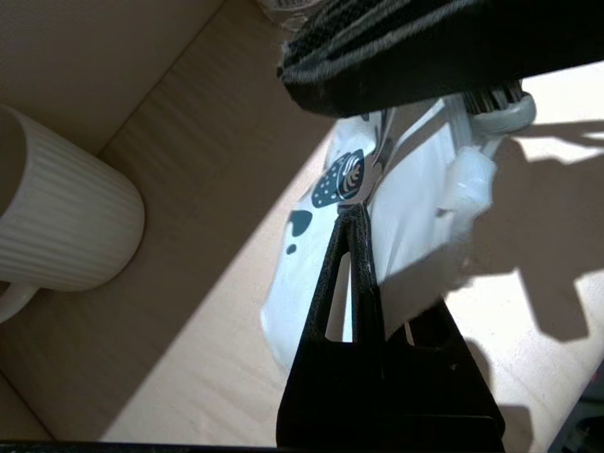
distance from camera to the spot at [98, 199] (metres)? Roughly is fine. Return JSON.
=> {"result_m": 0.25}
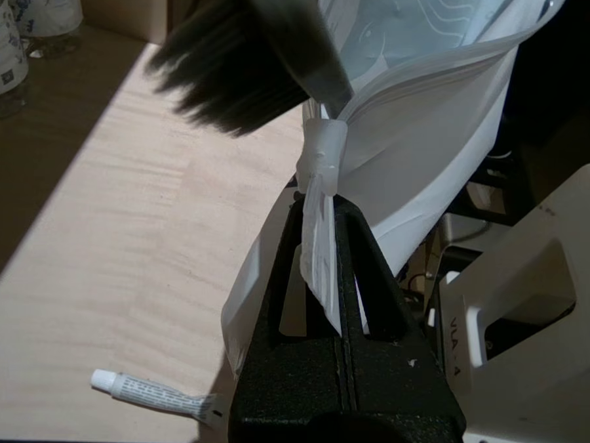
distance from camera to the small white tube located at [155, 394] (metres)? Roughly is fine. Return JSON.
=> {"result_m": 0.22}
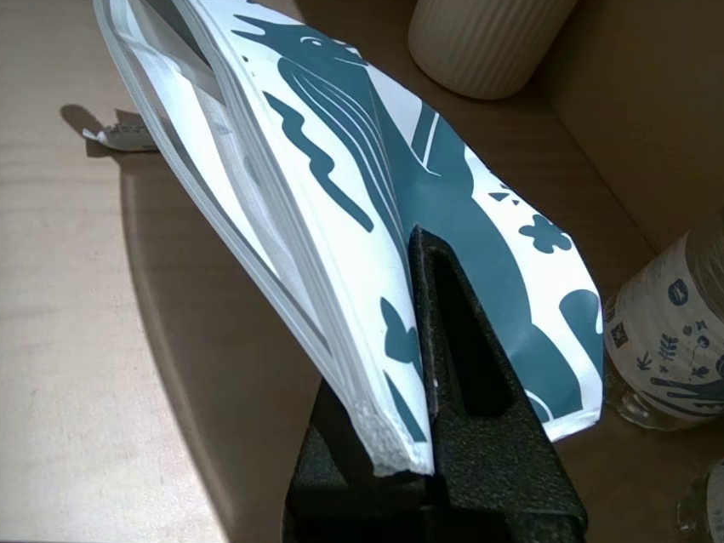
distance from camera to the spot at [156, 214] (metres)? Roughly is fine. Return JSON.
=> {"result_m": 0.25}
